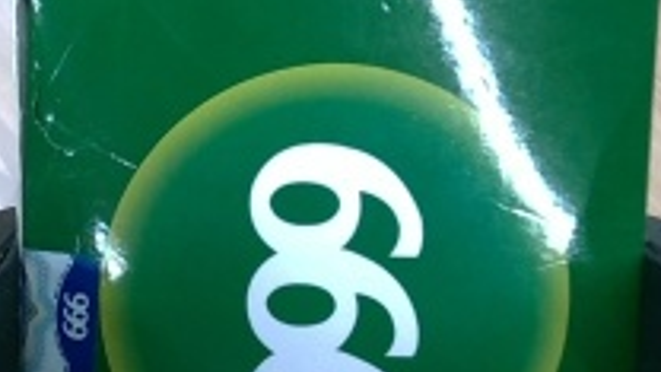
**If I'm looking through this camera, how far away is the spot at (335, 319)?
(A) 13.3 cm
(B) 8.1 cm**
(B) 8.1 cm

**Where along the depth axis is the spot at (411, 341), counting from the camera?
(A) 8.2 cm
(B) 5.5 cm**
(A) 8.2 cm

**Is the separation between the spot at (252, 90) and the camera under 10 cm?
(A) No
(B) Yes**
(B) Yes

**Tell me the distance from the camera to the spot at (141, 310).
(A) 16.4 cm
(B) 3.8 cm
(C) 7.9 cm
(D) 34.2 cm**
(C) 7.9 cm

